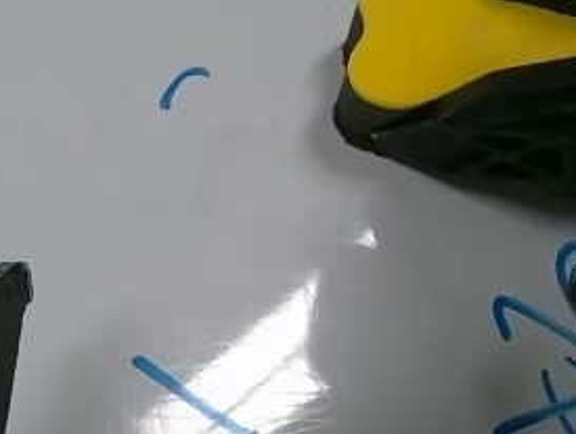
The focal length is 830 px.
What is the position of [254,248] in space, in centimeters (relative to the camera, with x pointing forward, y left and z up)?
(15.8, 0.7, -0.6)

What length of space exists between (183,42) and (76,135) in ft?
0.12

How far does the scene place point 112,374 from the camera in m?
0.14

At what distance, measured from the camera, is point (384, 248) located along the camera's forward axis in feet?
0.54

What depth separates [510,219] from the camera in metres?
0.18

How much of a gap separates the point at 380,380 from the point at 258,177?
4.7 centimetres

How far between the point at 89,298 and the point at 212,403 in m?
0.03

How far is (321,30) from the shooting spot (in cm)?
19.2

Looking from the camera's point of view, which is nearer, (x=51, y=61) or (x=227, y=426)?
(x=227, y=426)

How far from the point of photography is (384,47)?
0.17 meters

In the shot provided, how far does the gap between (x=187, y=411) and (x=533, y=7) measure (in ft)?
0.36

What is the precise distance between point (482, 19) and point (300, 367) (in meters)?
0.08

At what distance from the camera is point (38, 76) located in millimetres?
165

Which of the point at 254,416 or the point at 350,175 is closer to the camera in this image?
the point at 254,416

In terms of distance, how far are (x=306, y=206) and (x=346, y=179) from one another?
0.01 meters

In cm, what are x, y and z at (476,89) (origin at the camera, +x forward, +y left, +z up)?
(15.8, -3.5, 2.4)

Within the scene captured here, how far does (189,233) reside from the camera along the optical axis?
0.16m

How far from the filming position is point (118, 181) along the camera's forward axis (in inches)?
6.20

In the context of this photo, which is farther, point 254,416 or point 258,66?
point 258,66

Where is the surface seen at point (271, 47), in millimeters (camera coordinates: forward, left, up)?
(186, 4, 38)

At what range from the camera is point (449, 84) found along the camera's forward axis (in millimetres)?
164
